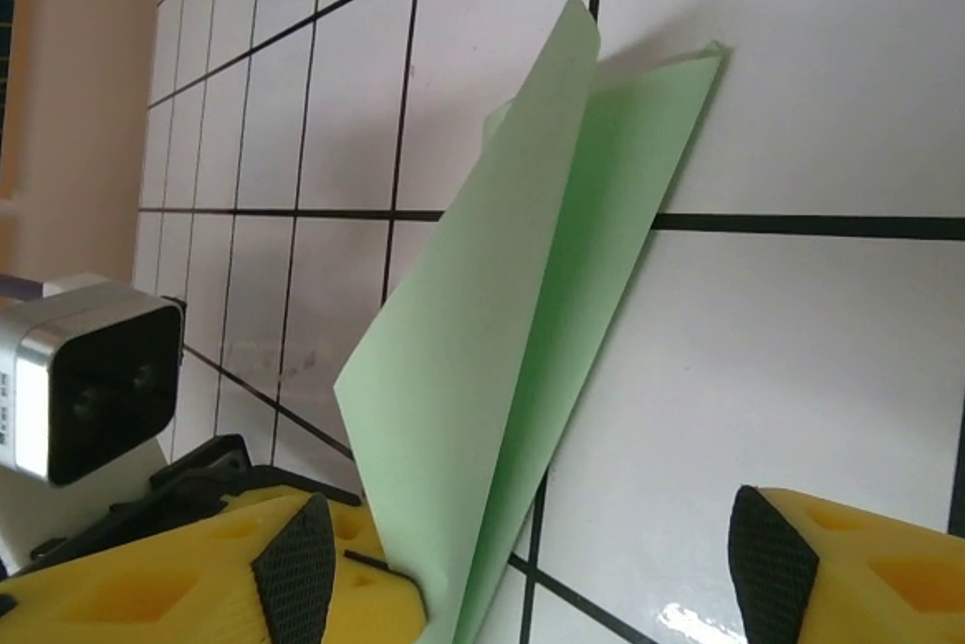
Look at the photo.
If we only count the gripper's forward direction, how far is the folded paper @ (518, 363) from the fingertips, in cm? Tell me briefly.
To be level with the folded paper @ (518, 363), the gripper must still advance 6.6 centimetres.
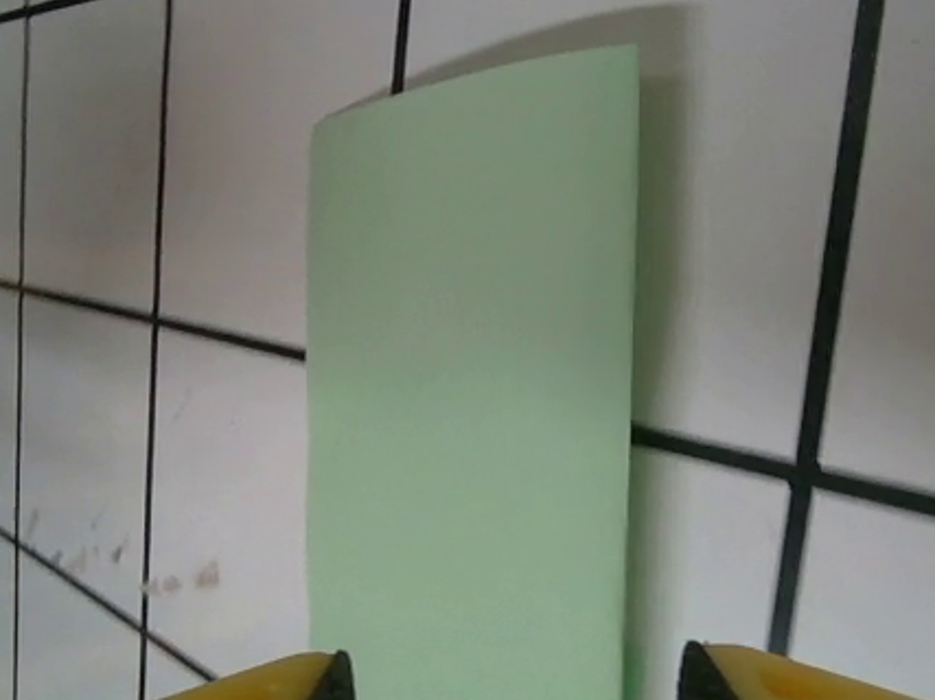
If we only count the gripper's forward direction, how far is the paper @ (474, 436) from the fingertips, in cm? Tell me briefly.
To be level with the paper @ (474, 436), the gripper must still advance 8.7 centimetres.
